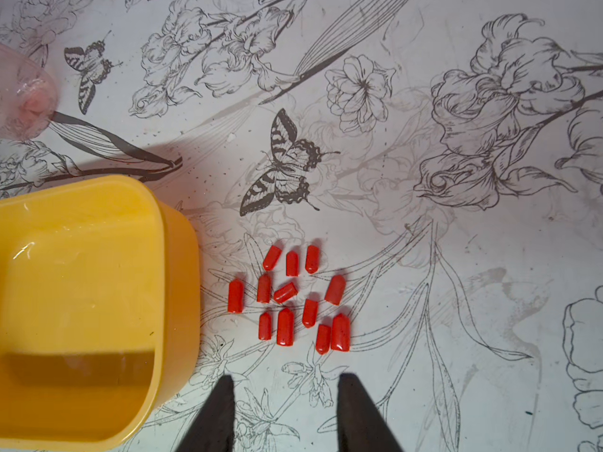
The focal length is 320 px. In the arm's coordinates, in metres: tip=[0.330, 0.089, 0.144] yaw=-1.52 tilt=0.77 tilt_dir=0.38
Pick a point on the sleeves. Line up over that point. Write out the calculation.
Sleeves: at (285, 293)
Spot straight below the gripper: (344, 343)
Offset right in the picture ≈ -0.041 m
Offset up in the picture ≈ 0.031 m
Picture right, in the arm's axes = (cos(yaw), sin(yaw)) = (cos(-1.52), sin(-1.52)) = (0.051, -0.999)
Picture up, in the arm's axes = (-sin(yaw), cos(yaw)) = (0.999, 0.051)
Move = offset right × picture right + offset up × picture up = -0.041 × (0.051, -0.999) + 0.031 × (0.999, 0.051) = (0.029, 0.043) m
Goal = tip + move = (0.330, 0.089) + (0.029, 0.043) = (0.359, 0.132) m
Distance to move = √(0.029² + 0.043²) = 0.052 m
Already lined up (within 0.02 m)? 0.052 ≥ 0.02, so no
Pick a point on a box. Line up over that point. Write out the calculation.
Box: at (39, 303)
Spot straight below the gripper: (344, 343)
Offset right in the picture ≈ -0.295 m
Offset up in the picture ≈ 0.021 m
Picture right, in the arm's axes = (cos(yaw), sin(yaw)) = (cos(-1.52), sin(-1.52)) = (0.051, -0.999)
Picture up, in the arm's axes = (-sin(yaw), cos(yaw)) = (0.999, 0.051)
Move = offset right × picture right + offset up × picture up = -0.295 × (0.051, -0.999) + 0.021 × (0.999, 0.051) = (0.006, 0.296) m
Goal = tip + move = (0.330, 0.089) + (0.006, 0.296) = (0.336, 0.385) m
Distance to move = √(0.006² + 0.296²) = 0.296 m
Already lined up (within 0.02 m)? 0.296 ≥ 0.02, so no
